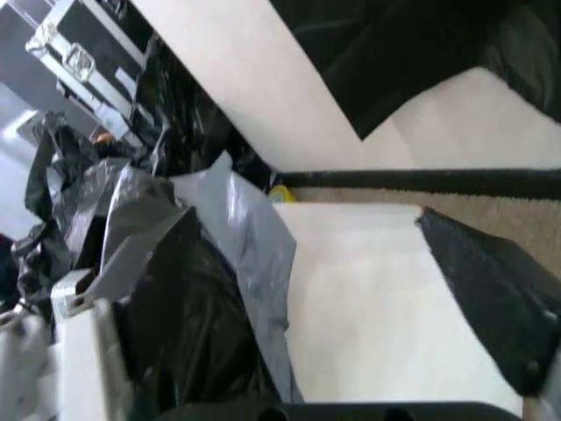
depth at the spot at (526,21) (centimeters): 25
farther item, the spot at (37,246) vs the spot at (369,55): spot at (37,246)
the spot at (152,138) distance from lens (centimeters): 90
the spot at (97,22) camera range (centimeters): 100
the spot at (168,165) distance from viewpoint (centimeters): 79
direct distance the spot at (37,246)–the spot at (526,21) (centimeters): 114
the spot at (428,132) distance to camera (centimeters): 49
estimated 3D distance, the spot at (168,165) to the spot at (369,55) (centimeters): 60
